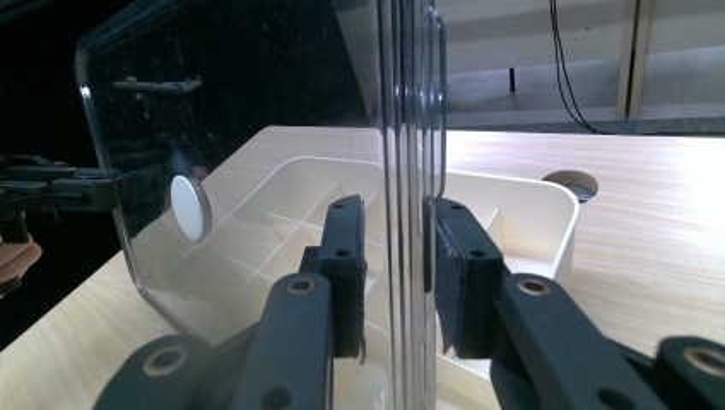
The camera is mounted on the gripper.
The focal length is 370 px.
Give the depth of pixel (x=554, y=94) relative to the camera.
151.0 cm
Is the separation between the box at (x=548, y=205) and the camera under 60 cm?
yes
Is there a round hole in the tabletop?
Yes, there is one.
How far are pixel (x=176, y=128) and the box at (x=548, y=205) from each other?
24.6 cm
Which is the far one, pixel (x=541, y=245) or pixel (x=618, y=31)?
pixel (x=618, y=31)
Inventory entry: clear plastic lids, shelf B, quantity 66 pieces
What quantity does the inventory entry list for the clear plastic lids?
The entry lists 66 pieces.
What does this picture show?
A dark two-fingered gripper is closed around upright clear plastic panels above a cream divided tray on a light wooden table.
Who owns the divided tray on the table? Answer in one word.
Unknown
